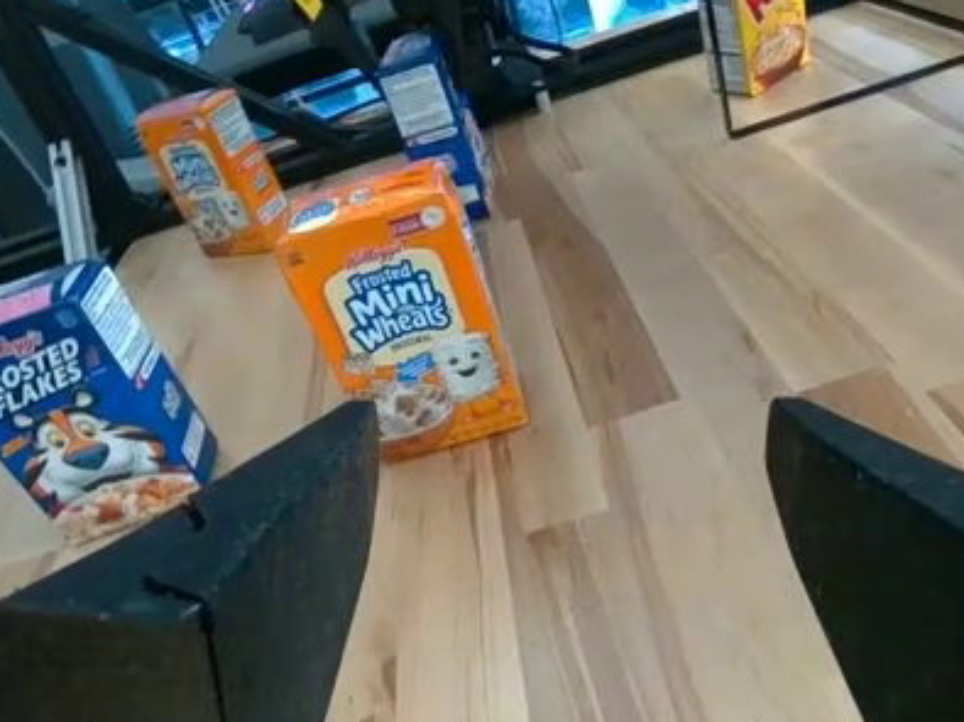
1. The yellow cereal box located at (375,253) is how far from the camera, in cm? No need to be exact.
It's about 32 cm away.
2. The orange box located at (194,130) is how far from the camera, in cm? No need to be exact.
It's about 59 cm away.
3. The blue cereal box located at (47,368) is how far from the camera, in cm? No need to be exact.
It's about 34 cm away.
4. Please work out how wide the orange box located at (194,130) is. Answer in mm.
Best guess: 84 mm.
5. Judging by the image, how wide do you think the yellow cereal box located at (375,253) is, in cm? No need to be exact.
Roughly 7 cm.
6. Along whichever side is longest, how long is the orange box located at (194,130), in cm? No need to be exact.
Probably 13 cm.
